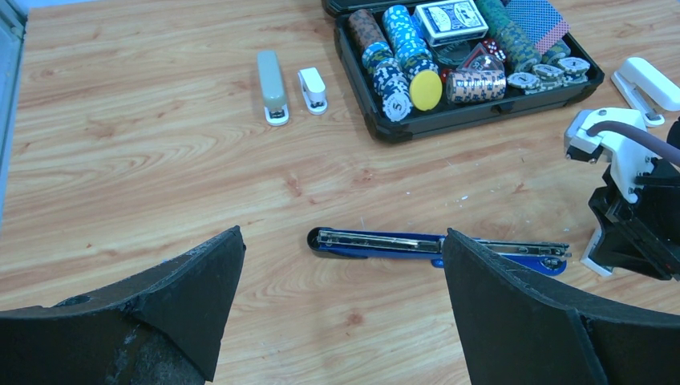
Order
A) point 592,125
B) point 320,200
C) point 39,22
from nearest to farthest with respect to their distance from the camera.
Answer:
point 592,125, point 320,200, point 39,22

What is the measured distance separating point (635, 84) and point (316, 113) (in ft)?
1.531

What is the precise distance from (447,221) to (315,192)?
161 millimetres

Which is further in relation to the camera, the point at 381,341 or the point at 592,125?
the point at 381,341

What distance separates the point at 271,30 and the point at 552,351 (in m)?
0.577

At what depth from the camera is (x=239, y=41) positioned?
52.7cm

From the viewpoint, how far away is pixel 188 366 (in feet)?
0.314

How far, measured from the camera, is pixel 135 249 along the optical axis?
1.227 feet

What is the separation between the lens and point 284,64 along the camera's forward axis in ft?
1.672

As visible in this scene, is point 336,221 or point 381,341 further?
point 336,221

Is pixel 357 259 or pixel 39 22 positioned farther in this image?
pixel 39 22

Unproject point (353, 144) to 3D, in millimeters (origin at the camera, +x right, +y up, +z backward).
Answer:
(9, 66, -450)

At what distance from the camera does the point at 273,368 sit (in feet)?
1.079

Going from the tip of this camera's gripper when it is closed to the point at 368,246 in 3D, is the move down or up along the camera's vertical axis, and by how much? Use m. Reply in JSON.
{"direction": "down", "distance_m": 0.036}

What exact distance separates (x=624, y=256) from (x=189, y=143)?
0.498m

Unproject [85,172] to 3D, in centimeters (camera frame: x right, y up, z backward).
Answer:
(-31.4, 2.9, -41.3)

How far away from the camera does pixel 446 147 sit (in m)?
0.457

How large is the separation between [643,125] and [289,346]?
1.194ft

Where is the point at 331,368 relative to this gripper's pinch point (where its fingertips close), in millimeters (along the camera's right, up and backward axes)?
(-13, -148, -182)

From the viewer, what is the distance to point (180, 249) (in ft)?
1.236

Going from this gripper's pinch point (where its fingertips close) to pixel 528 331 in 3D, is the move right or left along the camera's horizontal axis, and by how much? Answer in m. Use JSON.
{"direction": "right", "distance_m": 0.044}

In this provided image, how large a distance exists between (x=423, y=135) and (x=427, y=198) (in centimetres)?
8.7

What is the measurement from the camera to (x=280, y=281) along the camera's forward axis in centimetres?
36.6

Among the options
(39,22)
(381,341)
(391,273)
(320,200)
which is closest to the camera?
(381,341)

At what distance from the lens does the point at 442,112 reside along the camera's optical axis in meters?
0.423

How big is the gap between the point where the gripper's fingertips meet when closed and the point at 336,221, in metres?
0.252

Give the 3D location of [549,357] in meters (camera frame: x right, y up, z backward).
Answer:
(0.043, -0.034, -0.073)
